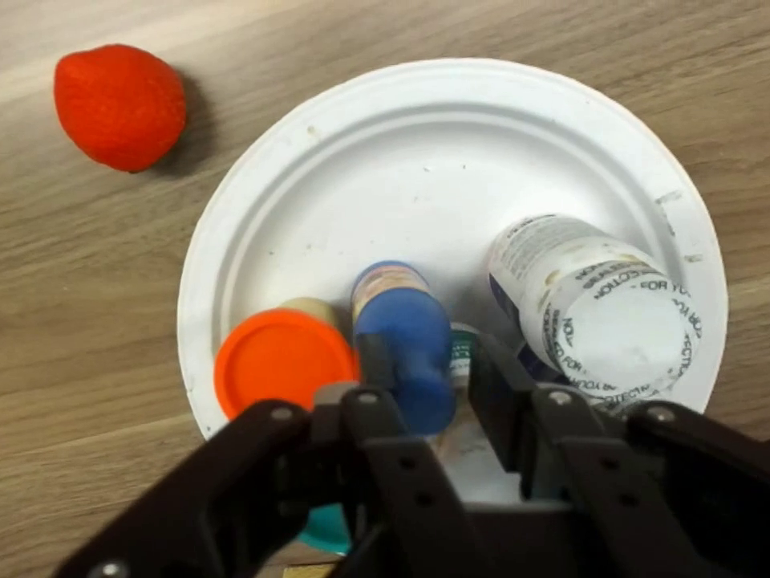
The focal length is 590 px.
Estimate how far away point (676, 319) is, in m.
0.16
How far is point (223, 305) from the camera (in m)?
0.25
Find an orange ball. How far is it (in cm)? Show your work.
Location: (119, 107)
Opposite edges: (60, 123), (185, 94)
Apparent size = √((185 - 60)² + (123 - 94)²) = 128 px
Real size ≈ 4.4 cm
Depth = focal length · real size / apparent size = 590 · 4.4 / 128 = 20.3 cm
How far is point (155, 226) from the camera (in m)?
0.25
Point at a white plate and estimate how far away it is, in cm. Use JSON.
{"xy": [448, 88], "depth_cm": 21.0}
